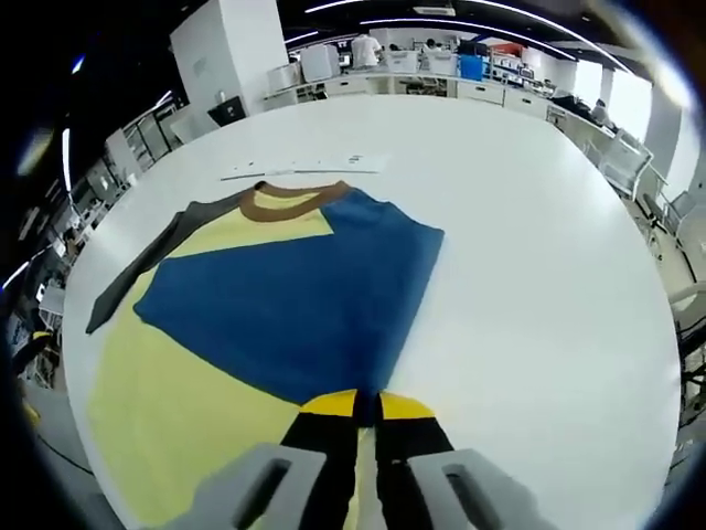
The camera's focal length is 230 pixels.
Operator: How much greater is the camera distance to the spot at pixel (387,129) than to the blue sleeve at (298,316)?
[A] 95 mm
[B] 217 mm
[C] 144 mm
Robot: [B] 217 mm
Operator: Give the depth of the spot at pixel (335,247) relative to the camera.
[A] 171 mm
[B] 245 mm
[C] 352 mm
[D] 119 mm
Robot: [A] 171 mm
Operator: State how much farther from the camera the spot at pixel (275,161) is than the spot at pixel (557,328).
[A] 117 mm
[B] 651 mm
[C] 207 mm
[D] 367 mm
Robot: [C] 207 mm
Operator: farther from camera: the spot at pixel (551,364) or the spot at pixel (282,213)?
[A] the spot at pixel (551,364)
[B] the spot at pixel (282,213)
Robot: [B] the spot at pixel (282,213)
